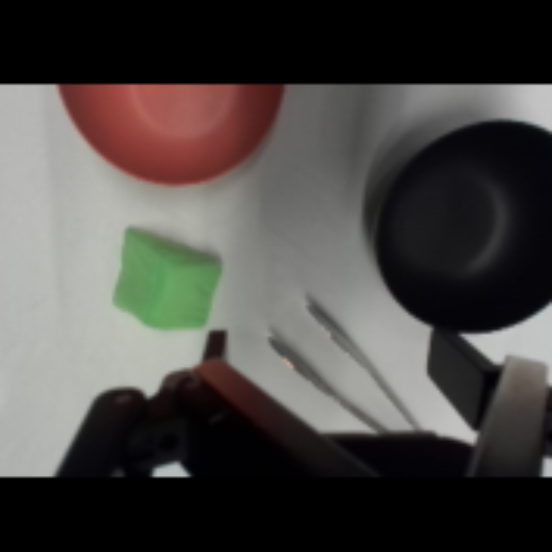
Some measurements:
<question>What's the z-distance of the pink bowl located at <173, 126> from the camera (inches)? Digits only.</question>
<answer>13.3</answer>
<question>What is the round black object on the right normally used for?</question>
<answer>Holding food</answer>
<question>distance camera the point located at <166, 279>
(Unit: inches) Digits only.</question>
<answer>13.0</answer>
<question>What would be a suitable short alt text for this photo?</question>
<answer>A robot gripper hovers over a pale surface with two bowls, a green block and two thin metal objects.</answer>
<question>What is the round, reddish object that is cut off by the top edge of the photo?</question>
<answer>A bowl</answer>
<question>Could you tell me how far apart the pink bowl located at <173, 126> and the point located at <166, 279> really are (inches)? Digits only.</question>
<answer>5.4</answer>
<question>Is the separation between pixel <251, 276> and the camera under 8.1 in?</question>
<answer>nope</answer>
